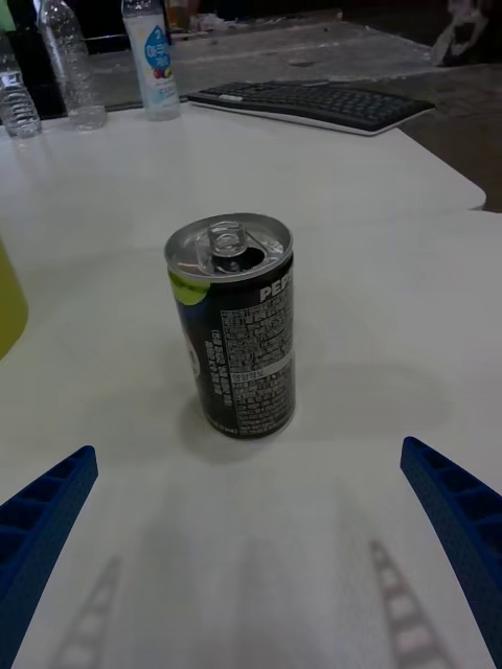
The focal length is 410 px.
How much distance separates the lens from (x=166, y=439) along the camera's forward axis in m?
0.222

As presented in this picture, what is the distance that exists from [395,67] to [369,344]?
4896 millimetres

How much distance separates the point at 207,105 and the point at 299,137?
26.7 cm

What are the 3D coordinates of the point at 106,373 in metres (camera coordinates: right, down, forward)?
(-0.090, 0.023, 0.264)

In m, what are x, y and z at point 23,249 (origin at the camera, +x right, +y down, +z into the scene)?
(-0.223, -0.088, 0.407)

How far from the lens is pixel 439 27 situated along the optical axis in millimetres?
4330

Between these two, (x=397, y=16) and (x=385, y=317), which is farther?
(x=397, y=16)

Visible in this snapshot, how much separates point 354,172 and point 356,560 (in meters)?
0.423

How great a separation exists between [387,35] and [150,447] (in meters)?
6.203

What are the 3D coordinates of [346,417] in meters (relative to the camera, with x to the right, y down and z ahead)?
(0.054, 0.043, 0.221)

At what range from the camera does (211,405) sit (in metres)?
0.203

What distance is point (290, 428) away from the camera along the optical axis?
22.0cm

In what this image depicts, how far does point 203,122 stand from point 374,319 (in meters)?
0.559

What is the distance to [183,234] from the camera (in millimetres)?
176

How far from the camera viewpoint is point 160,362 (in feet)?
0.876

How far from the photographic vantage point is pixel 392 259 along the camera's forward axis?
33.3cm

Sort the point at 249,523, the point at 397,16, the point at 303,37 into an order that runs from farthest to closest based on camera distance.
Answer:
the point at 303,37, the point at 397,16, the point at 249,523

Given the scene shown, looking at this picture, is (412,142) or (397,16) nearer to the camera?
(412,142)

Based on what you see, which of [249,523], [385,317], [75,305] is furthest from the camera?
[75,305]

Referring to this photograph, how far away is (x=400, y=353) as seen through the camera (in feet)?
0.830

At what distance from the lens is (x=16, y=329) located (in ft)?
0.967

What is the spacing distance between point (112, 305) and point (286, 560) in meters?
0.226

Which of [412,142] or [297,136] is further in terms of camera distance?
[297,136]
